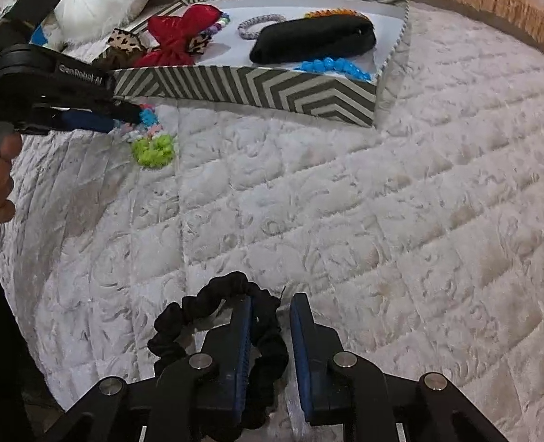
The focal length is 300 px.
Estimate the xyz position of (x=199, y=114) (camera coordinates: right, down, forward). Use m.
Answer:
(-0.056, -0.083, 0.214)

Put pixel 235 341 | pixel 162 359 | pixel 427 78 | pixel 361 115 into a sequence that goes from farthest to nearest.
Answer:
pixel 427 78, pixel 361 115, pixel 162 359, pixel 235 341

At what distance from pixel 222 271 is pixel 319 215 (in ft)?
0.18

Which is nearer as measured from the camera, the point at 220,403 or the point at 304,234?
the point at 220,403

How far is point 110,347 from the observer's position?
0.13 metres

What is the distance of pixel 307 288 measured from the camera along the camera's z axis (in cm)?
12.9

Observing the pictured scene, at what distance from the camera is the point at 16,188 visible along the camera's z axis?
8.99 inches

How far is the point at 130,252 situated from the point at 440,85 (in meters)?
0.26

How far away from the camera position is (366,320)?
11.7 cm

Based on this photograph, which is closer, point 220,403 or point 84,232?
point 220,403

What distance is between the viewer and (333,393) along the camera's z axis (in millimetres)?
67

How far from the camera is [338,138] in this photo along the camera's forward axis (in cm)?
17.7

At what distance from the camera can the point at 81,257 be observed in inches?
6.33

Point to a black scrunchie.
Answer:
(214, 300)

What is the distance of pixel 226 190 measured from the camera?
0.17 meters

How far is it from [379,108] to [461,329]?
150 millimetres

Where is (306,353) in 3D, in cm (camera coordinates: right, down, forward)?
(1.0, 4.0, 8.2)

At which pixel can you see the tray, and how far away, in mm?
(253, 85), 186 mm

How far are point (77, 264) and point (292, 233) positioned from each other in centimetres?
13.8

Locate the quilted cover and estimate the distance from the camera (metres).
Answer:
(406, 224), 0.138 metres
